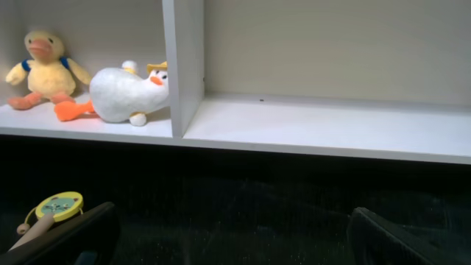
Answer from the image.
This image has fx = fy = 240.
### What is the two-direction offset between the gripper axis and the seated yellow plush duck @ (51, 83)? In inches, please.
Left by 11.7 in, down by 1.4 in.

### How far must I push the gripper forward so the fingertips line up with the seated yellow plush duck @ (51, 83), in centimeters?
29.6 cm.

